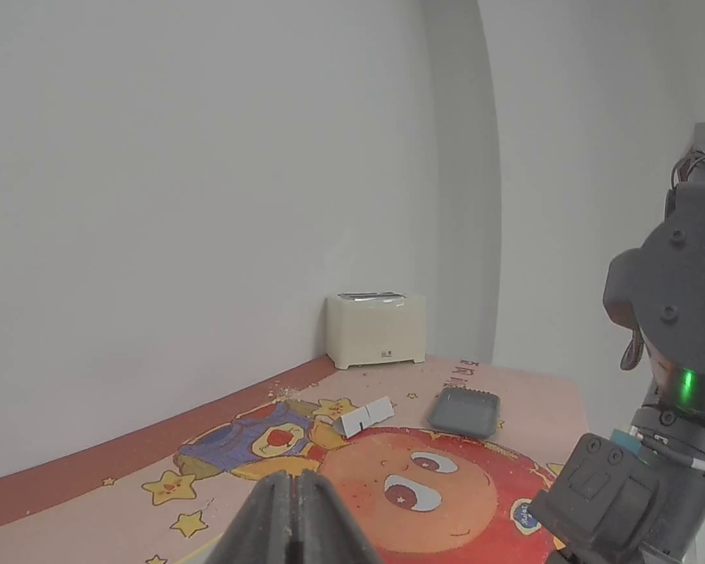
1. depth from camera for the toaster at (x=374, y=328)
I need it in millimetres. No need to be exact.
769 mm
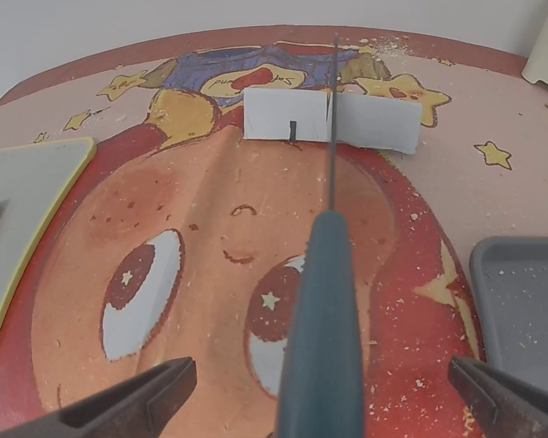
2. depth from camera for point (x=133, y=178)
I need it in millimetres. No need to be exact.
185 mm
